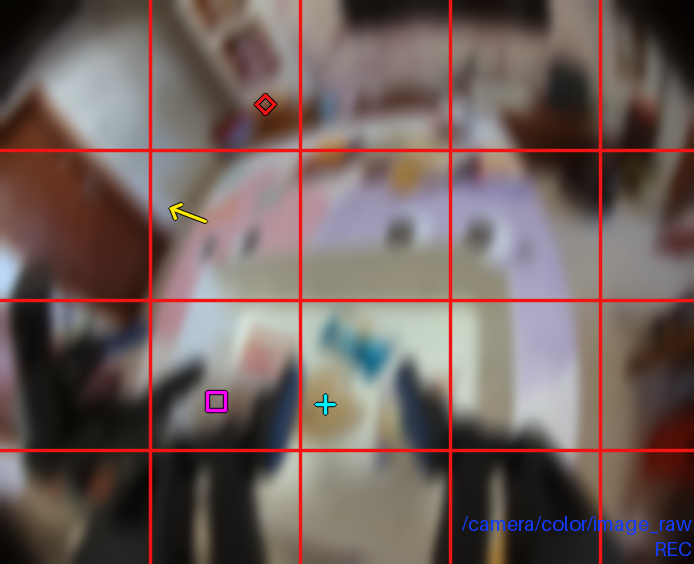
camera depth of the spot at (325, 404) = 226 mm
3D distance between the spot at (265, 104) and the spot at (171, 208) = 1425 mm
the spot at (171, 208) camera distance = 1902 mm
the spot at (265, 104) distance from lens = 1091 mm
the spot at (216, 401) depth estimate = 236 mm
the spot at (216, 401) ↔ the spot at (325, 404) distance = 117 mm
